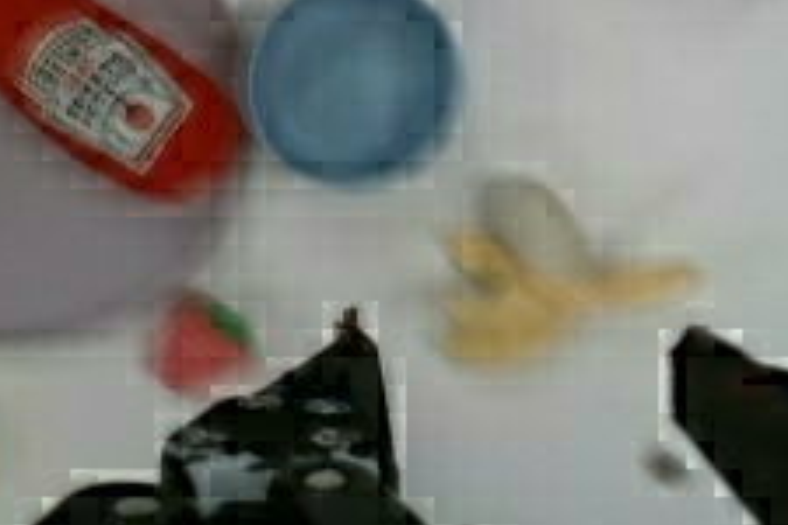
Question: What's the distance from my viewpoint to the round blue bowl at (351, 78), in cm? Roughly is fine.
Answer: 56

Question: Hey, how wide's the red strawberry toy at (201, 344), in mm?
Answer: 51

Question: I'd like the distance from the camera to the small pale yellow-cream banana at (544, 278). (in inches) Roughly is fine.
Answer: 22

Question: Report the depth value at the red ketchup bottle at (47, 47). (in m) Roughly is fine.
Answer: 0.53

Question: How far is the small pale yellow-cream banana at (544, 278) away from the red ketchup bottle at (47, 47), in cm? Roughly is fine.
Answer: 28

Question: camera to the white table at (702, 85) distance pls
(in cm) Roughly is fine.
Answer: 57

